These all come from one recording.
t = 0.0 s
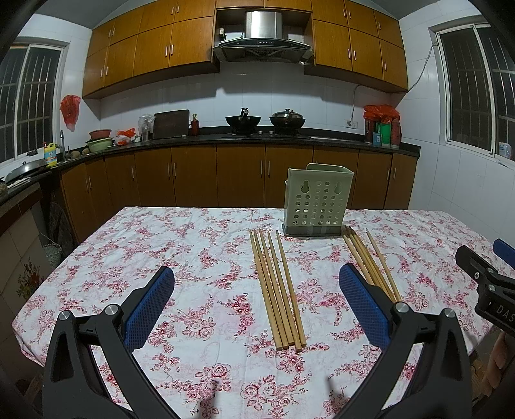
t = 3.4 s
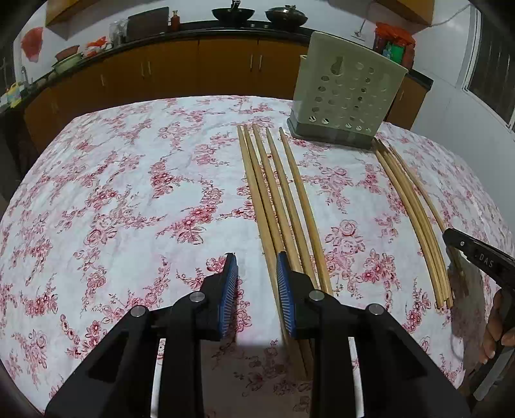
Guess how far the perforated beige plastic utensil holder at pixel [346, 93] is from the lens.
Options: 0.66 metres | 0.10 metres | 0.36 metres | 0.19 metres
0.19 metres
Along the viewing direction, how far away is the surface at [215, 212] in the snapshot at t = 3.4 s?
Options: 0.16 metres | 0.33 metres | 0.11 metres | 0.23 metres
0.16 metres
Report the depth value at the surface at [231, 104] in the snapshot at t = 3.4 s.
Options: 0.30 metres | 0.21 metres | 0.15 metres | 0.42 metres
0.30 metres
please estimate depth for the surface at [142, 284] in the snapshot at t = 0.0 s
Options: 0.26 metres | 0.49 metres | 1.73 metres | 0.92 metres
0.26 metres
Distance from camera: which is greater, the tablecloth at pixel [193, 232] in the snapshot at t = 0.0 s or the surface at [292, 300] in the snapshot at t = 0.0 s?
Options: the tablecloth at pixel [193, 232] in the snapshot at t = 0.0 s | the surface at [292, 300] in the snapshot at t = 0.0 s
the tablecloth at pixel [193, 232] in the snapshot at t = 0.0 s
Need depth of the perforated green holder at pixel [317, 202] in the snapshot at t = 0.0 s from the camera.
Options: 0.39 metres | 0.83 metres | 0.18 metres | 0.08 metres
0.39 metres
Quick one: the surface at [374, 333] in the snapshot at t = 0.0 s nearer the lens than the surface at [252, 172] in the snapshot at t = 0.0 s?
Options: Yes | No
Yes
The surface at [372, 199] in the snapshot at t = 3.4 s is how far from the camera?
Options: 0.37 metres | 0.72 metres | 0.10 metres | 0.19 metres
0.19 metres
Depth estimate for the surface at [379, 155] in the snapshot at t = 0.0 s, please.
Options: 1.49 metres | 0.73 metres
1.49 metres
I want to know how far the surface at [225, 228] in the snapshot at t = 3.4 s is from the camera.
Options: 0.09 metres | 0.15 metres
0.15 metres
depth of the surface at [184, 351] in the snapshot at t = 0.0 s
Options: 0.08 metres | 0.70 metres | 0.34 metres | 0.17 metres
0.17 metres
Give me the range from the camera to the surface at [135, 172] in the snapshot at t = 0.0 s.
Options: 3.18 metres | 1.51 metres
1.51 metres
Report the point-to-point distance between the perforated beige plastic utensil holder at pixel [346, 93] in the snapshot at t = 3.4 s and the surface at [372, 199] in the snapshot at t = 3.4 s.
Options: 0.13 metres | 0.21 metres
0.13 metres
